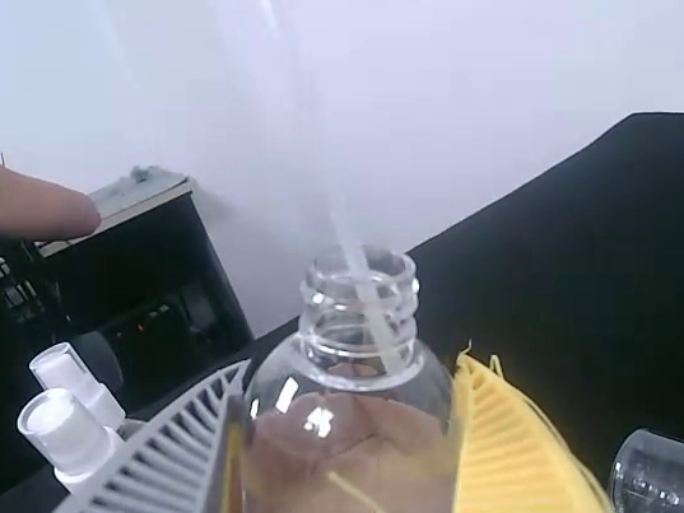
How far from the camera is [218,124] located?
1470 millimetres

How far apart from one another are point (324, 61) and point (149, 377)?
867 mm

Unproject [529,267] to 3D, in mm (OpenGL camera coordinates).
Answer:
(163, -10, -505)

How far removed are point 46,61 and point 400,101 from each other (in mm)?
1010

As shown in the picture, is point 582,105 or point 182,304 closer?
point 582,105

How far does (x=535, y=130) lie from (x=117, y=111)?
45.13 inches

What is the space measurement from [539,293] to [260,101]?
1.025 meters

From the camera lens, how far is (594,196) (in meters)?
0.589

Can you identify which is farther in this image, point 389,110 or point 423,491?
point 389,110

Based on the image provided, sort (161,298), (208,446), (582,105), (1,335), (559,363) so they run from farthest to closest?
(161,298), (582,105), (1,335), (559,363), (208,446)

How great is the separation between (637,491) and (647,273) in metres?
0.219

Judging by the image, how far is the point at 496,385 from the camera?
0.378 ft

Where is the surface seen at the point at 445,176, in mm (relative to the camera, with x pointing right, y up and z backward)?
(185, 144, -1043)

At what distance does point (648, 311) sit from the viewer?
0.393 metres

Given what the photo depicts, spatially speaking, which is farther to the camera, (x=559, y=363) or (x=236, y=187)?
(x=236, y=187)

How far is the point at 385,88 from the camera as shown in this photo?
3.408ft

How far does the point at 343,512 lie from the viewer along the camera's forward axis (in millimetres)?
103

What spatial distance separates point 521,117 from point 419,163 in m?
0.243

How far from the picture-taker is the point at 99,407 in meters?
0.227

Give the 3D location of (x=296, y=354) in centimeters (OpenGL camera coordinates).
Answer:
(-0.9, -1.9, -11.2)

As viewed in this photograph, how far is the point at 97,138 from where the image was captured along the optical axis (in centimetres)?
158.6

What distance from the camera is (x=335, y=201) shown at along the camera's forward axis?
1.328m

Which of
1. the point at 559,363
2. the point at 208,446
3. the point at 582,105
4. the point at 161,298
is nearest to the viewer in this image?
the point at 208,446
